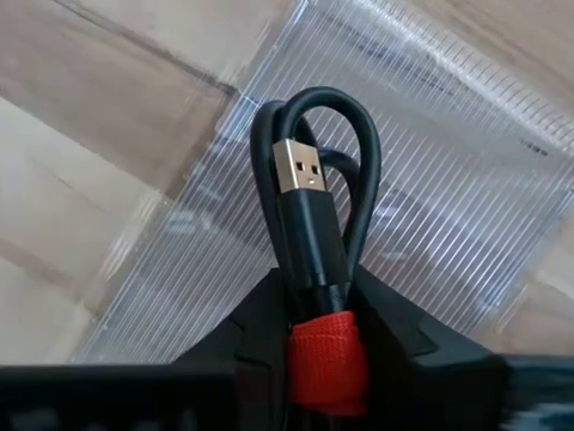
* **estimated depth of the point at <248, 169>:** 0.13 metres.
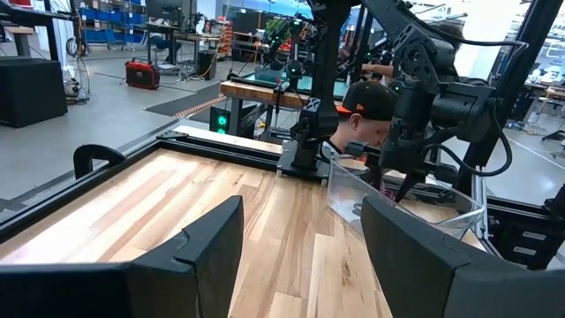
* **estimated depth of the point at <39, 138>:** 2.58 metres.
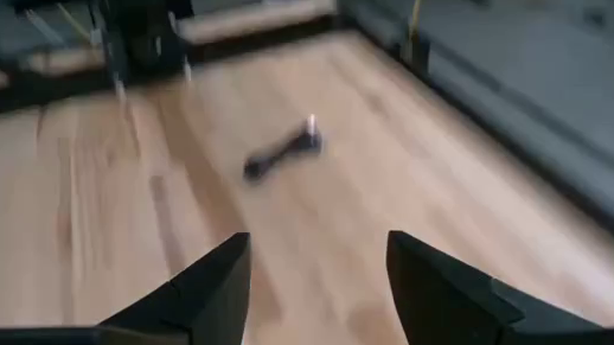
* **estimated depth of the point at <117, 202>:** 0.43 metres.
